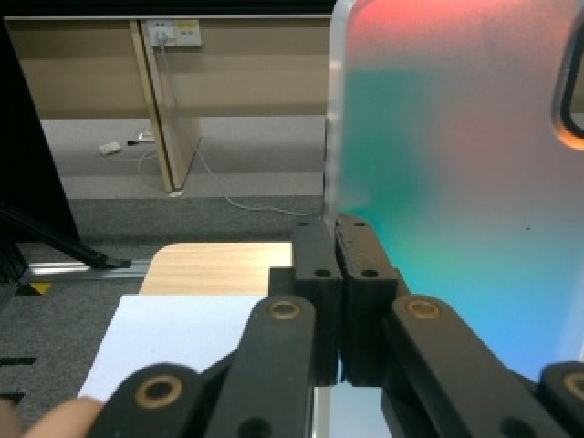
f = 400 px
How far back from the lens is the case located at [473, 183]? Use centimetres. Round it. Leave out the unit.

12

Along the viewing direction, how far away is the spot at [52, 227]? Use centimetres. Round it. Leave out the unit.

117

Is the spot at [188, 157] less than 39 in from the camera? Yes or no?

No

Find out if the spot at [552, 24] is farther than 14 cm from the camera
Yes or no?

No

